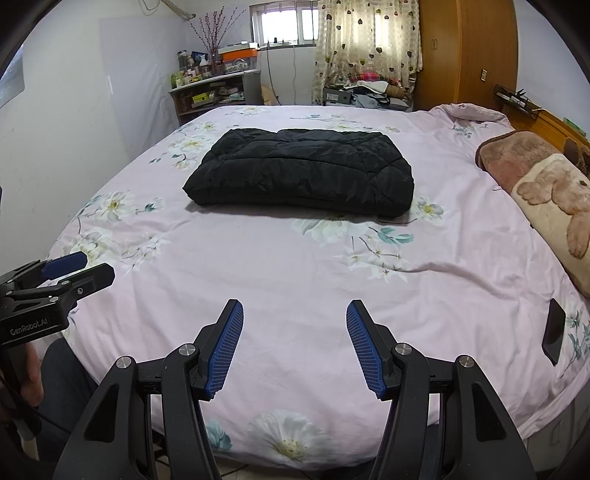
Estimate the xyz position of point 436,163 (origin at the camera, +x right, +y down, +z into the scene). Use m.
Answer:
(0.474, -0.279, 0.606)

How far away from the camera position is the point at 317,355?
26.3 cm

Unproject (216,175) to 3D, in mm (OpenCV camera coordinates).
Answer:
(-159, -149, 439)

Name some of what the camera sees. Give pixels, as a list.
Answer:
- black phone (553,331)

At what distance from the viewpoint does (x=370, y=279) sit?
0.34 meters

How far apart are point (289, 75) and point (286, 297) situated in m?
2.12

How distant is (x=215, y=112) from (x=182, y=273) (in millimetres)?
1097

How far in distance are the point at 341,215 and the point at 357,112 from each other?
3.019 feet

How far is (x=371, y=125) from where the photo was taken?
0.86 metres

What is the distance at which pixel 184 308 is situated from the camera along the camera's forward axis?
1.023ft

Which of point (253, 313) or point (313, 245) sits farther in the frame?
point (313, 245)

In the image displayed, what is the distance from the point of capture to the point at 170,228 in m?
0.44

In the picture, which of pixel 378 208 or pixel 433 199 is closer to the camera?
pixel 378 208

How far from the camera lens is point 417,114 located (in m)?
1.02

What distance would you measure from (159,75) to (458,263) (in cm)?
220.3

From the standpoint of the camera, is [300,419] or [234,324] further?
[300,419]

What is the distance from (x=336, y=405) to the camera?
21.6 centimetres

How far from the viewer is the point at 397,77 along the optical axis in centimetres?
141.3
